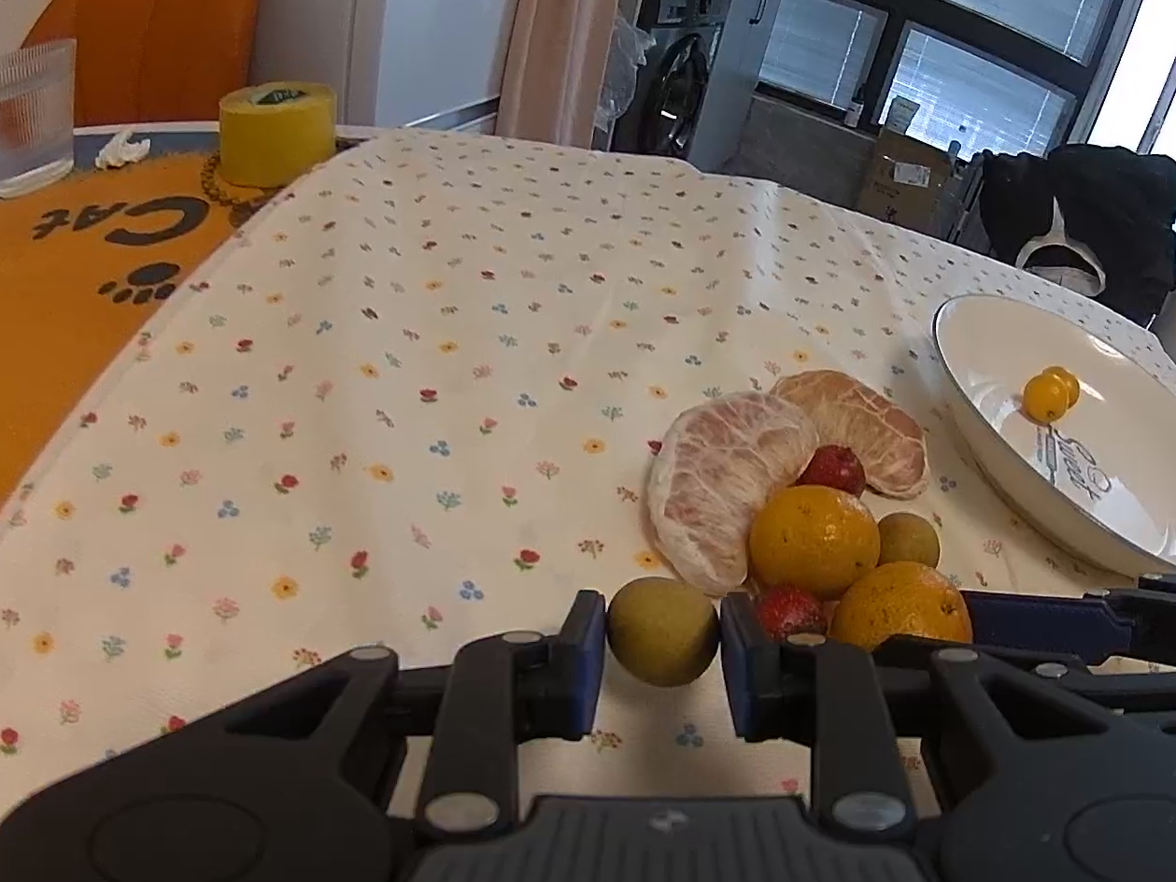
As the crow flies, the yellow tape roll at (276, 125) to the orange at (815, 538) is 15 inches.
From the viewpoint of this photo, the red fruit at (837, 466) is 10 inches away.
The scene depth at the orange at (815, 538) is 8 inches.
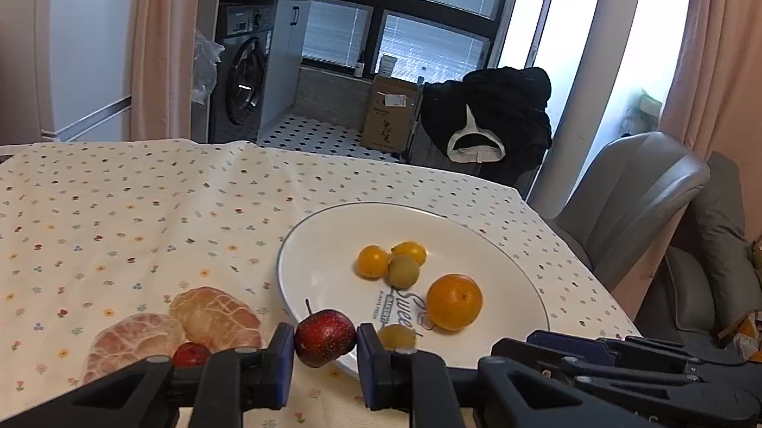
As the crow flies, the small red fruit at (191, 353) to the small olive-brown round fruit at (402, 267) is 7 inches.
From the viewpoint of this photo, the orange at (453, 301) is 11 inches away.
The scene depth at the small olive-brown round fruit at (402, 267) is 12 inches.
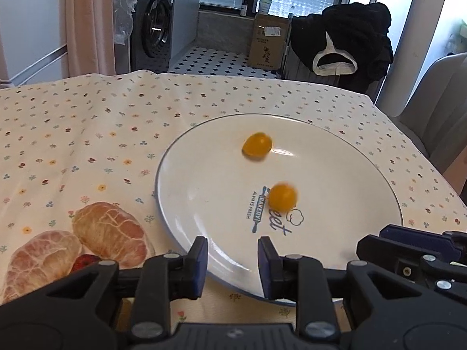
As the crow flies, the floral cloth at (8, 170) to the small orange fruit at (257, 145) is 10 inches.
From the viewpoint of this photo, the floral cloth at (8, 170) is 10 inches away.
The scene depth at the small orange fruit at (257, 145) is 11 inches.
